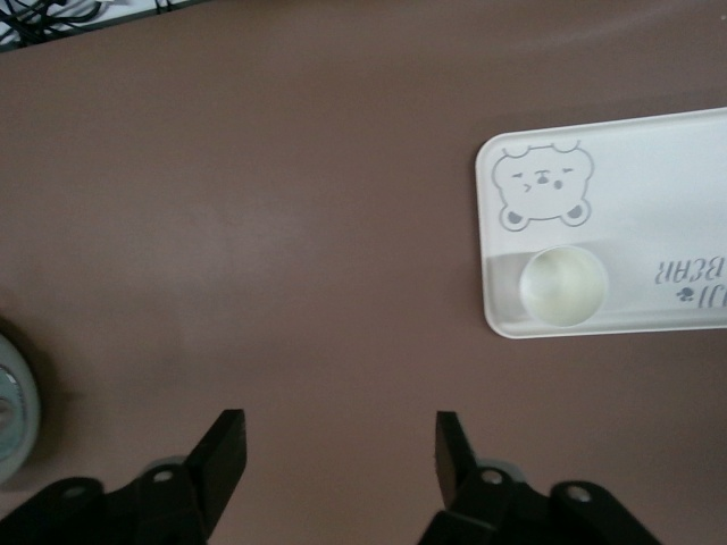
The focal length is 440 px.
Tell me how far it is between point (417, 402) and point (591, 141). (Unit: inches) About 13.5in, straight-line.
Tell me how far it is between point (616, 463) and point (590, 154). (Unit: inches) About 13.5in, straight-line.
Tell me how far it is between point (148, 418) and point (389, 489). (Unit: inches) About 12.9in, straight-line.
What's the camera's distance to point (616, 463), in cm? Roughly 48.9cm.
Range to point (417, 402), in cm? It's about 51.8cm away.
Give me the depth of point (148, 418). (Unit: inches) 22.8in from the camera.
